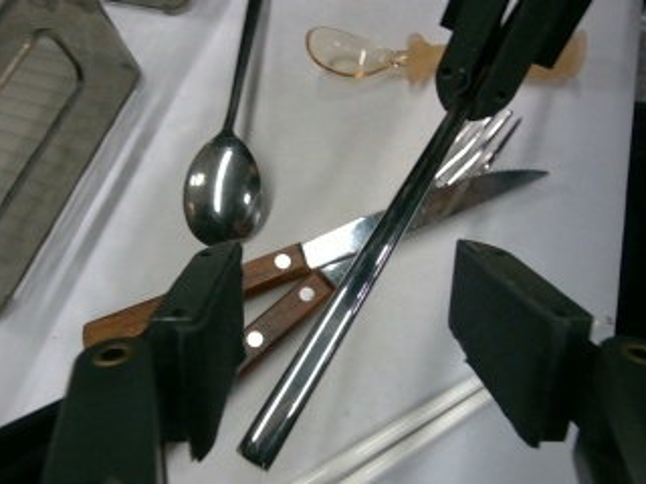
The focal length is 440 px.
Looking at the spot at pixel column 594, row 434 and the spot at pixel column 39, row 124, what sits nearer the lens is the spot at pixel column 594, row 434.
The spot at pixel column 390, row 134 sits 21.0 centimeters from the camera.
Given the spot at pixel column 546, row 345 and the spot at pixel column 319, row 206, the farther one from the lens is the spot at pixel column 319, row 206.
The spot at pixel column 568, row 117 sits 20.4 centimeters from the camera.
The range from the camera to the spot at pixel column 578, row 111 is 20.5 centimeters.
